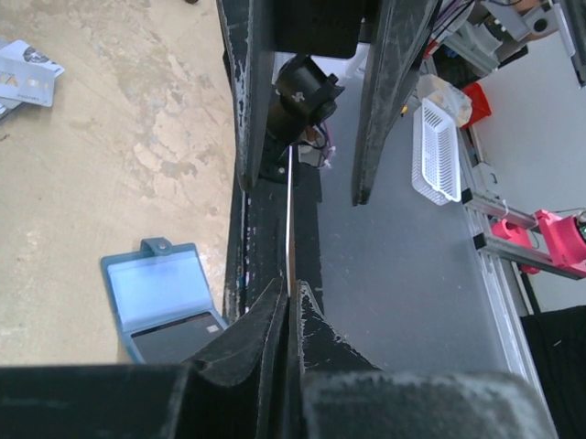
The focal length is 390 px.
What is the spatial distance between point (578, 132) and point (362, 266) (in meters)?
2.298

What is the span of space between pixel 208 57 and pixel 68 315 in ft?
1.488

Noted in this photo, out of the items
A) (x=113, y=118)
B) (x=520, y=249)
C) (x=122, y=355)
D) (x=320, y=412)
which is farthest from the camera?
(x=520, y=249)

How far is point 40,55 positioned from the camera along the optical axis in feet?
1.508

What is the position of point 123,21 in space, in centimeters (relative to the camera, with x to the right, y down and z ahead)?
(-24.8, -28.9, 58.4)

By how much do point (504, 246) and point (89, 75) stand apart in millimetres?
806

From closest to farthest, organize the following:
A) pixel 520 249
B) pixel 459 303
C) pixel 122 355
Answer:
pixel 122 355, pixel 459 303, pixel 520 249

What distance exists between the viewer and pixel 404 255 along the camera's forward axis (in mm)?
664

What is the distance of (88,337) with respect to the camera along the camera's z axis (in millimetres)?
375

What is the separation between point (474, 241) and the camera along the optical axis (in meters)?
0.800

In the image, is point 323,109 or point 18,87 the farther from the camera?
point 323,109

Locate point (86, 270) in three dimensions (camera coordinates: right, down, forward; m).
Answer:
(-0.207, 0.051, 0.402)

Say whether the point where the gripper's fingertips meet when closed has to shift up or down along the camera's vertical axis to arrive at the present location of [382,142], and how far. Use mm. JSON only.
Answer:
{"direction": "up", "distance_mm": 51}

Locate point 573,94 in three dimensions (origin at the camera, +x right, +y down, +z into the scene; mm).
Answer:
(1688, -752, 2272)

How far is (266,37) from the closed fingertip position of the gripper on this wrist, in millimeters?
92

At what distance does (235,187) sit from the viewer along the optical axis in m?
0.554

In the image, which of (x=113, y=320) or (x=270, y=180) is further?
(x=270, y=180)

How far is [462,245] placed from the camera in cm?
77.3

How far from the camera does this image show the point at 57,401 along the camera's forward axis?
0.032 meters

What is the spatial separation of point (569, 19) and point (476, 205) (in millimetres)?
386

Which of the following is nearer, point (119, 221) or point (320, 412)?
point (320, 412)

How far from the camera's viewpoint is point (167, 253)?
17.40 inches

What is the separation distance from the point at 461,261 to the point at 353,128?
13.10 inches

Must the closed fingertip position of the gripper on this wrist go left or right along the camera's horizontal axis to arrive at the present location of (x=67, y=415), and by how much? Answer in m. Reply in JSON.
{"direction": "left", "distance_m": 0.017}

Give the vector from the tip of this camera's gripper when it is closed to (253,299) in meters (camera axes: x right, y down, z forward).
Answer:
(-0.047, 0.072, 0.333)

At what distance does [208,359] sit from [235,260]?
42.6 cm

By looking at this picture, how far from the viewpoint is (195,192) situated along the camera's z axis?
513 mm
